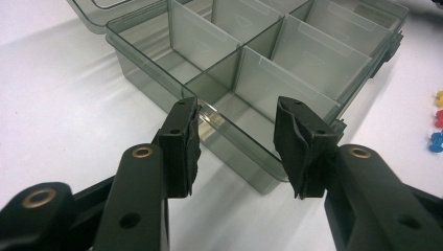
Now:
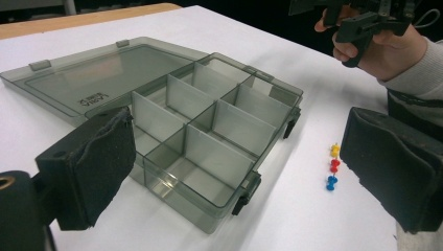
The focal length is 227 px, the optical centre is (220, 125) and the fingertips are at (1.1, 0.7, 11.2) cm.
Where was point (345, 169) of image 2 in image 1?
out of view
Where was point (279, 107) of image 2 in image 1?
[372, 30]
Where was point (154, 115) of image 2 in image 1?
[198, 34]
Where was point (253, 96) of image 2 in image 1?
[334, 14]
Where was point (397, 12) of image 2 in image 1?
out of view
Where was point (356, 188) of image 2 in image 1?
out of view
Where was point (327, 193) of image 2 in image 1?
[430, 156]
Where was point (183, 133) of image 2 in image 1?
[236, 58]
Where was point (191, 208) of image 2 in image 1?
[243, 160]
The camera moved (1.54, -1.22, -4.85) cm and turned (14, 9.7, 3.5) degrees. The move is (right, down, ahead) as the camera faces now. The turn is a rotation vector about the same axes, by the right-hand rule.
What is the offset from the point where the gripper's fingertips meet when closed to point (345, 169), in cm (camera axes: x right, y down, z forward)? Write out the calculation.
Same point in image 1: out of view, so can't triangulate
Estimated depth ~ 24.5 cm
Right of the camera ~ 13.6 cm
Down from the camera ~ 4.9 cm
From the fingertips = (right, down, depth) - fingertips = (13.6, 4.9, 24.5) - (1.1, 0.7, 11.2) = (12.5, 4.2, 13.3) cm
Between the fingers? no
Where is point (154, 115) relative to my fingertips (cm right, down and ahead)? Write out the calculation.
Same point in image 1: (198, 34)
Lens distortion: small
Without the rotation = (198, 34) rotated by (-14, -9.7, -3.5) degrees = (157, 95)
Shift in y = 95 - 115 = -20 px
Pixels from centre = 95 - 125 = -30 px
Depth = (focal length * move down - pixels from centre * move ahead) / shift = (227 * (-1.22) - (-30) * (-4.85)) / (-20) = (-276.94 - 145.5) / (-20) = -422.44 / (-20) = 21.1 cm
Right of the camera = (x - centre x) * depth / focal length = (154 - 220) * 21.1 / 227 = -6.1 cm
Down from the camera = (y - centre y) * depth / focal length = (115 - 125) * 21.1 / 227 = -0.9 cm
From the fingertips = (right, down, depth) - fingertips = (-6.1, -0.9, 21.1) - (1.1, 0.7, 11.2) = (-7.2, -1.6, 9.9) cm
Between the fingers? no
